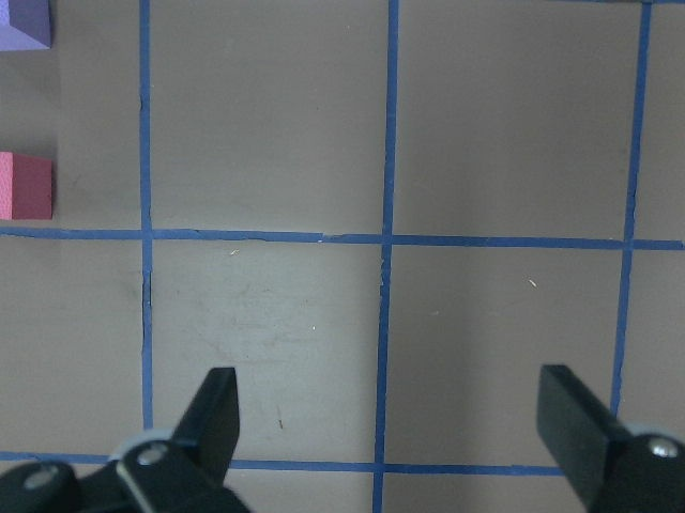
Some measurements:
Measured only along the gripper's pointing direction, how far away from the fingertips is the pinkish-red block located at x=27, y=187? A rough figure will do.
Approx. 31 centimetres.
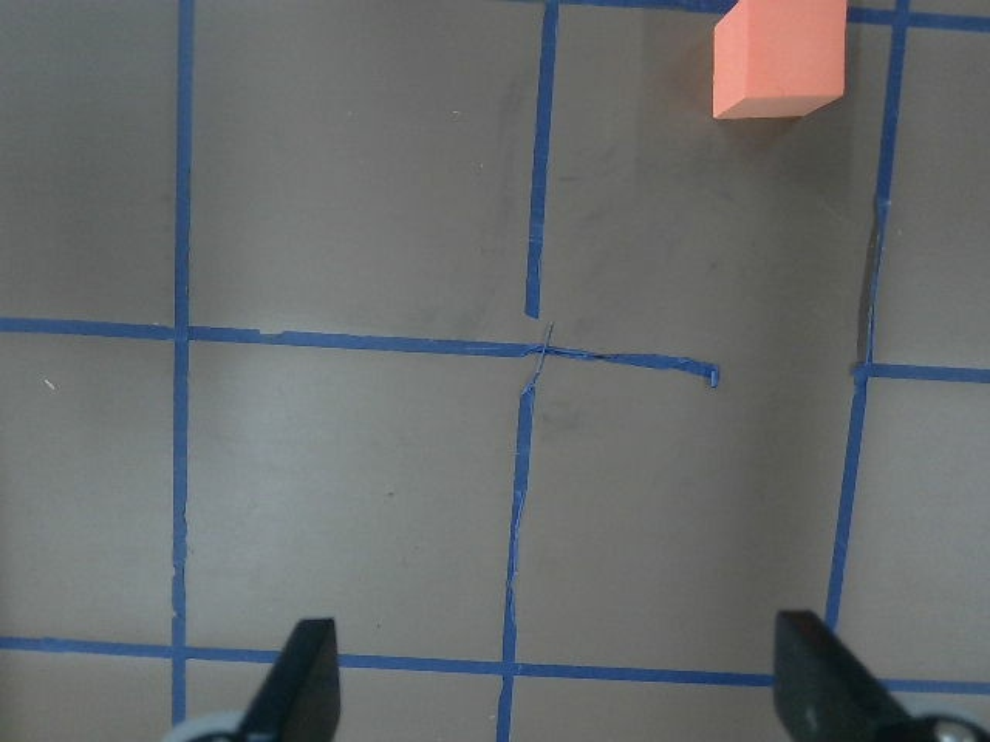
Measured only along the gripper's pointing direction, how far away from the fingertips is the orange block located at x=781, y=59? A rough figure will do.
Approx. 29 centimetres.
